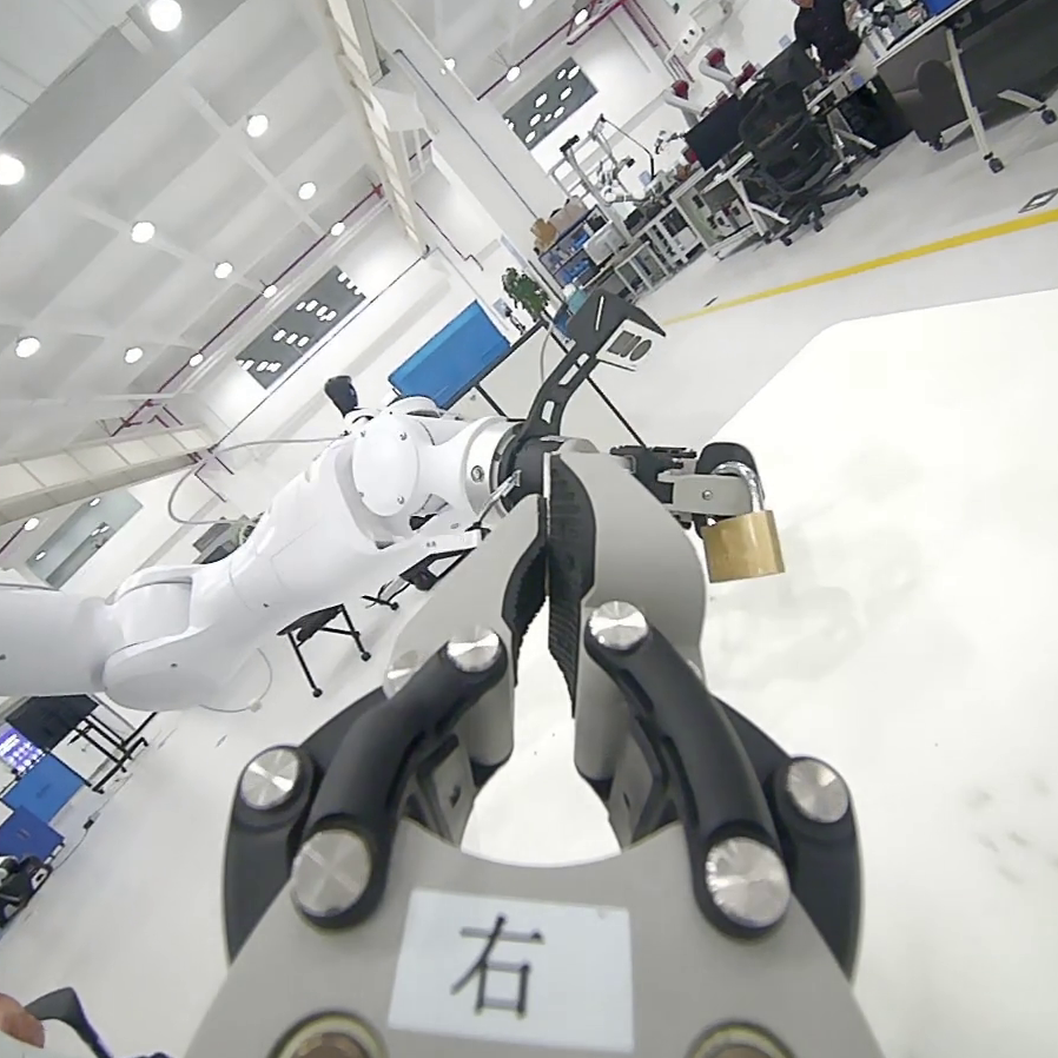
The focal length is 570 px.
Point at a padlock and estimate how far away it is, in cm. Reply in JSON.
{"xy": [744, 542], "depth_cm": 29.8}
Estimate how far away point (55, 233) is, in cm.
334.9
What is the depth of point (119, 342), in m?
4.747
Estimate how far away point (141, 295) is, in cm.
447.5
